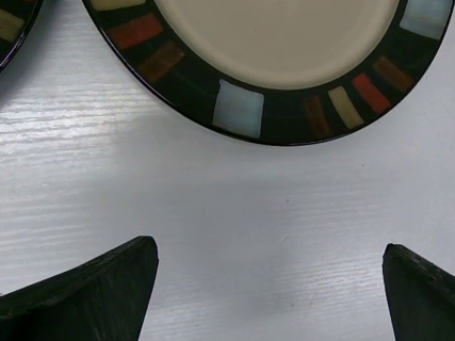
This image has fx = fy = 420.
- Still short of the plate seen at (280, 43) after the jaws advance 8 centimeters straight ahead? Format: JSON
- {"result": true}
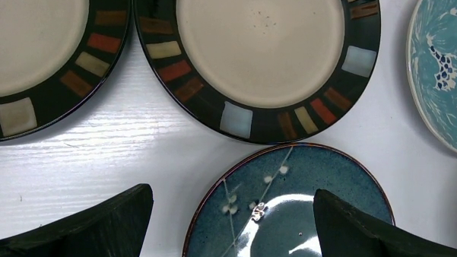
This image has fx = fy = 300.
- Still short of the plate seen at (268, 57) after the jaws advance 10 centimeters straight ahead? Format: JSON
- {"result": true}
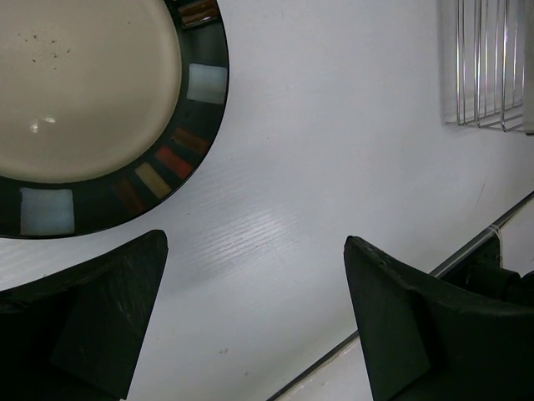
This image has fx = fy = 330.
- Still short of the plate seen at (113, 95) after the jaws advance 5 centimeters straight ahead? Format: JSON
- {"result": true}
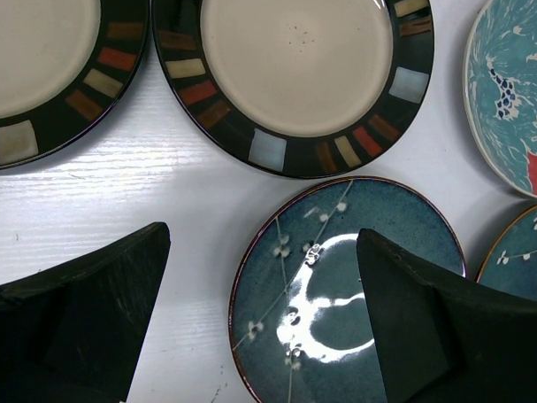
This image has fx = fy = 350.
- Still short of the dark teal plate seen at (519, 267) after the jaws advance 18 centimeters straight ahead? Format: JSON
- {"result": false}
